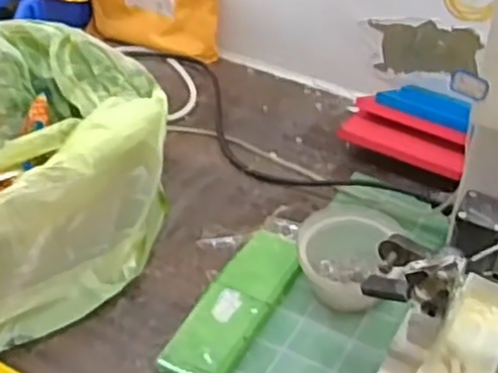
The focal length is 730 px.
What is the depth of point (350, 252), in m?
0.638
